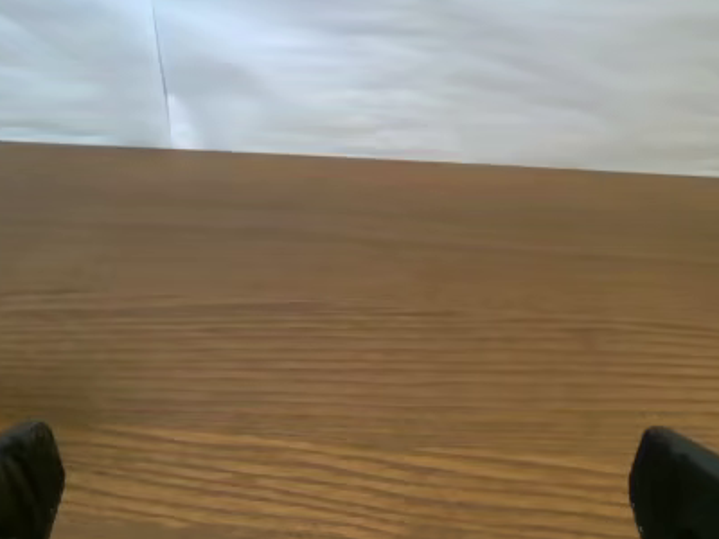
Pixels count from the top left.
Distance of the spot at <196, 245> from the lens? Roughly 47.7 centimetres.
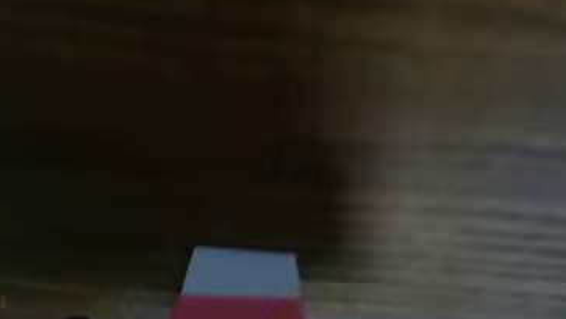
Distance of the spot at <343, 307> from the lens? Roughly 13.4 centimetres.
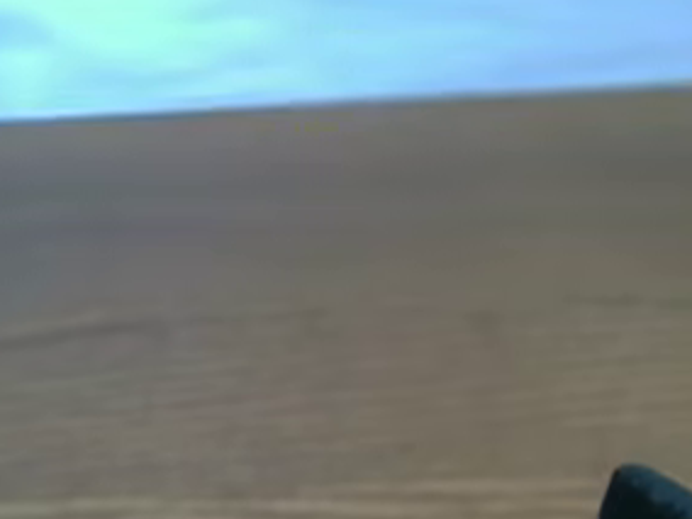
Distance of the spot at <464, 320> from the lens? Roughly 44.6 centimetres.
